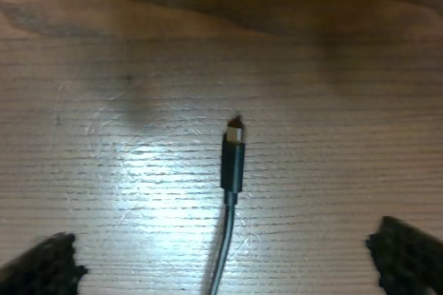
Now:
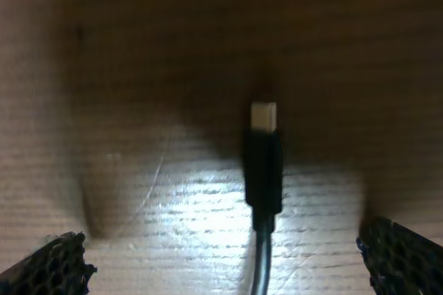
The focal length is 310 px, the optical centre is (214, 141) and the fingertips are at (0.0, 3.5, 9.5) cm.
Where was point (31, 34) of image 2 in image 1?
[96, 75]
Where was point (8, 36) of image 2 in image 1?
[81, 75]
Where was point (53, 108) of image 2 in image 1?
[104, 121]
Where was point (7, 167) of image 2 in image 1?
[63, 158]
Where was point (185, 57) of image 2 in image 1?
[192, 98]
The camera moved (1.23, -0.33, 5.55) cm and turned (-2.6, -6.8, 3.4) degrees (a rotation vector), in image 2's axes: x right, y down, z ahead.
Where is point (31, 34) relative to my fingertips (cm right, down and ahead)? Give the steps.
In image 1: (96, 75)
Lens distortion: small
With the camera's turn undone = (96, 75) rotated by (2.6, 6.8, -3.4) degrees = (132, 69)
Shift in x = 132 - 31 = 101 px
Pixels from centre = 132 - 214 = -82 px
Depth = (focal length × move right - pixels from centre × move ahead) / shift = (310 × 1.23 - (-82) × 5.55) / 101 = (381.3 - (-455.1)) / 101 = 836.4 / 101 = 8.3 cm
Right of the camera = (x - centre x) × depth / focal length = (31 - 214) × 8.3 / 310 = -4.9 cm
Down from the camera = (y - centre y) × depth / focal length = (34 - 141) × 8.3 / 310 = -2.9 cm
From the fingertips = (right, down, depth) - fingertips = (-4.9, -2.9, 8.3) - (0.0, 3.5, 9.5) = (-4.9, -6.4, -1.2) cm
Between the fingers? no
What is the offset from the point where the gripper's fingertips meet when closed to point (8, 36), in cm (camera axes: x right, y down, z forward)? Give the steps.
In image 1: (81, 75)
Lens distortion: small
With the camera's turn undone = (81, 75) rotated by (2.6, 6.8, -3.4) degrees = (118, 70)
Shift in x = 118 - 8 = 110 px
Pixels from centre = 118 - 214 = -96 px
Depth = (focal length × move right - pixels from centre × move ahead) / shift = (310 × 1.23 - (-96) × 5.55) / 110 = (381.3 - (-532.8)) / 110 = 914.1 / 110 = 8.3 cm
Right of the camera = (x - centre x) × depth / focal length = (8 - 214) × 8.3 / 310 = -5.5 cm
Down from the camera = (y - centre y) × depth / focal length = (36 - 141) × 8.3 / 310 = -2.8 cm
From the fingertips = (right, down, depth) - fingertips = (-5.5, -2.8, 8.3) - (0.0, 3.5, 9.5) = (-5.5, -6.3, -1.2) cm
Between the fingers? no
